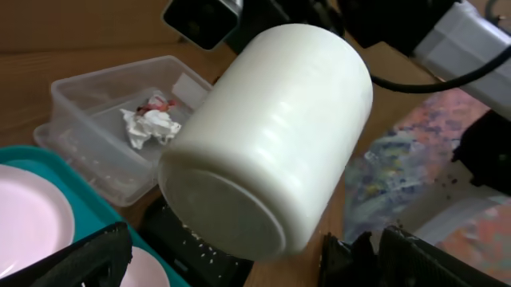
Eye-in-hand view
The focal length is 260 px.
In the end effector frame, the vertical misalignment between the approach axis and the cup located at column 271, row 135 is 38 mm up.
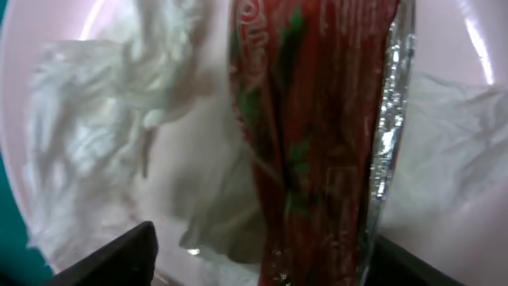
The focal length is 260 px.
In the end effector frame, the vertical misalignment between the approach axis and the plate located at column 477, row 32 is 69 mm up.
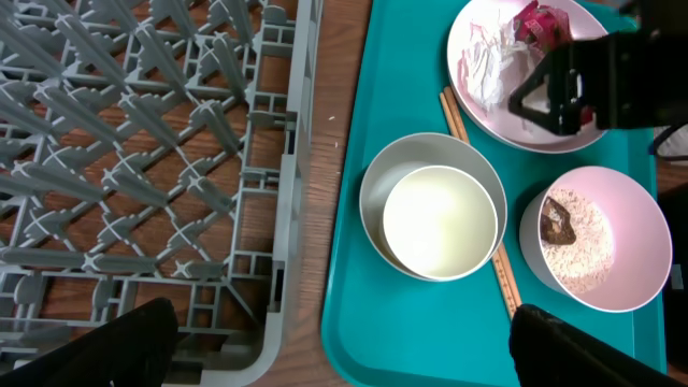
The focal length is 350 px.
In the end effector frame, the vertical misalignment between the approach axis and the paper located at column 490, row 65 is 35 mm up.
